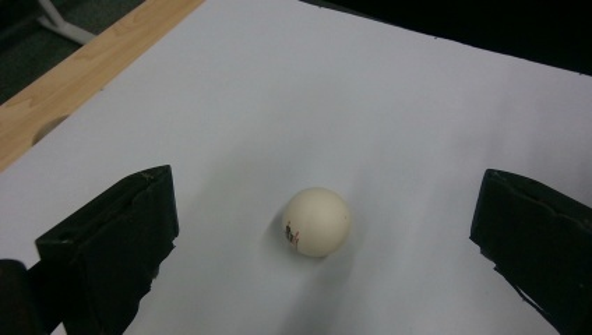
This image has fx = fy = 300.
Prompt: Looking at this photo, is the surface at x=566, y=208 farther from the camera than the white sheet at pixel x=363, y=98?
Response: Nope

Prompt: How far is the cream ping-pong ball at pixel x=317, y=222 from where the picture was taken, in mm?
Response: About 162 mm

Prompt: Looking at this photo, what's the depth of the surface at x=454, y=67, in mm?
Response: About 273 mm

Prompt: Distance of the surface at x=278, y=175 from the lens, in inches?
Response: About 8.6 in

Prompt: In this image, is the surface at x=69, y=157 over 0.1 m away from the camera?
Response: Yep

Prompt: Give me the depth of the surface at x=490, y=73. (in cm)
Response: About 26.7 cm

